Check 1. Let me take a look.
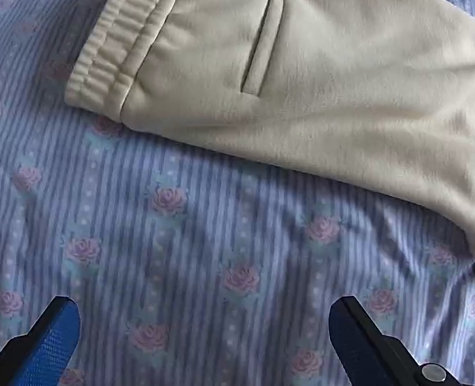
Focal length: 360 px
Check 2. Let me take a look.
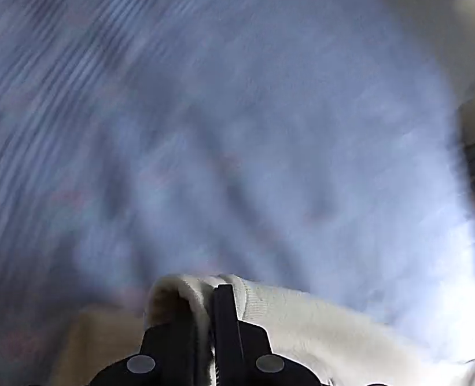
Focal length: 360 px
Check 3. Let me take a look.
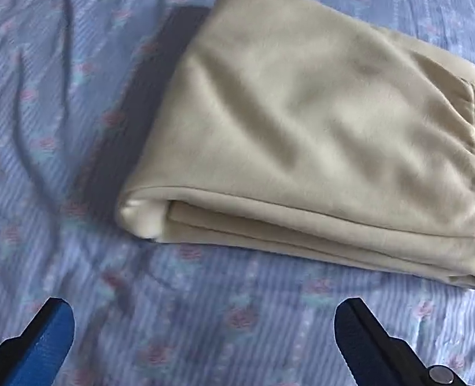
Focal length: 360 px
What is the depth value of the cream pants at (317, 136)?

Estimated at 253 mm.

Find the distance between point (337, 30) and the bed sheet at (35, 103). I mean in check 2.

623 mm or so.

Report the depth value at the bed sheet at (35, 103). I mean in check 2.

It's roughly 184 mm from the lens.

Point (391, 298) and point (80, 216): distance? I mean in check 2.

It comes to 370 mm.

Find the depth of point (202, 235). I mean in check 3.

It's about 263 mm away.

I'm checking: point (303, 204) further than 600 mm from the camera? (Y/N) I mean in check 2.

N

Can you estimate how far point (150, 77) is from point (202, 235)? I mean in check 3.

My estimate is 158 mm.

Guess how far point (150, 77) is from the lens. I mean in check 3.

I'd estimate 312 mm.

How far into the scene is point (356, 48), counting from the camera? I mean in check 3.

Estimated at 284 mm.

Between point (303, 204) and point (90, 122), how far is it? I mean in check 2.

That's roughly 200 mm.

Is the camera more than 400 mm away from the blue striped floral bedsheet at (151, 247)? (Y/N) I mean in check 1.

N

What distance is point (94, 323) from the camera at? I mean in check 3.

The depth is 241 mm.

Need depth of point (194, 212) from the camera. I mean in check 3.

It's about 255 mm away.

